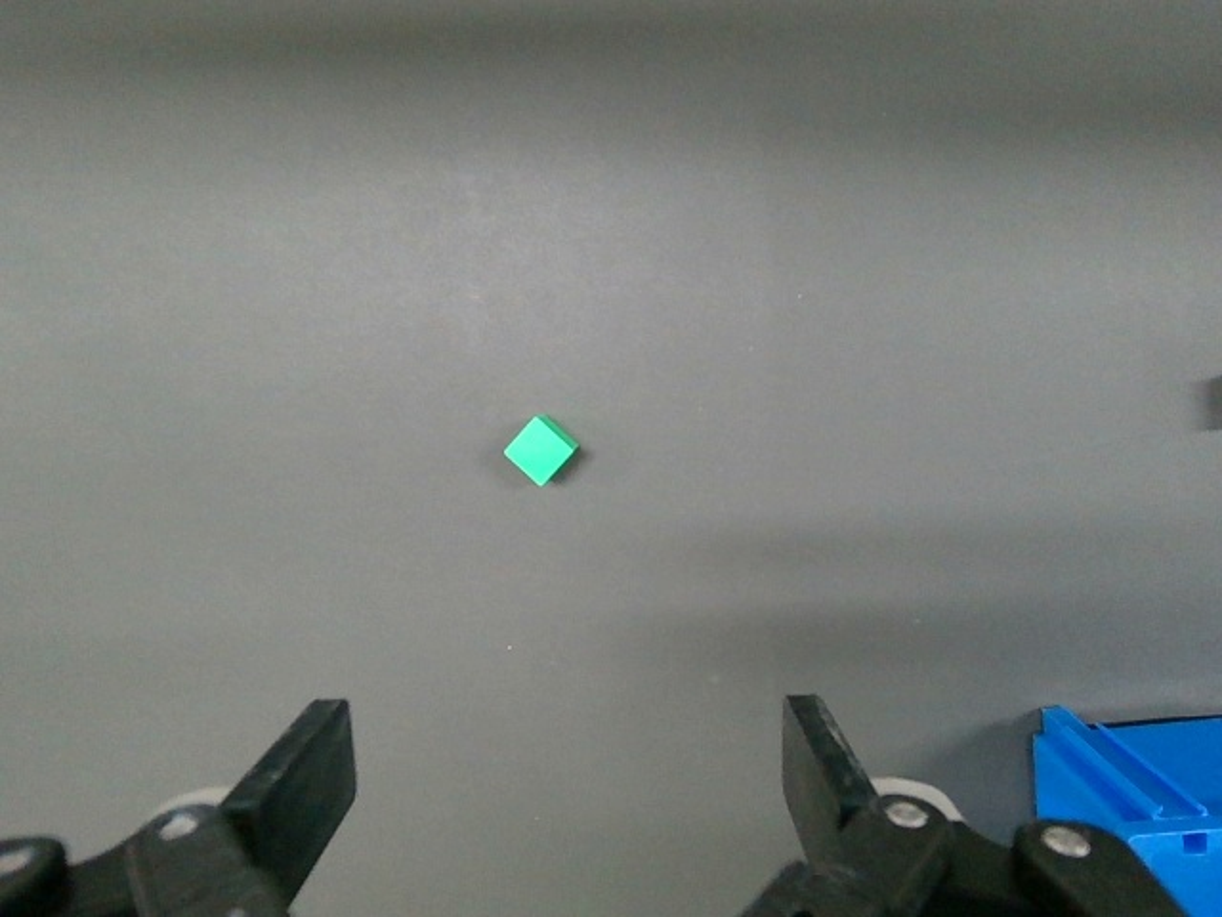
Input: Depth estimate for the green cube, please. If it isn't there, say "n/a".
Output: 21 inches
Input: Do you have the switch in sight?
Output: nope
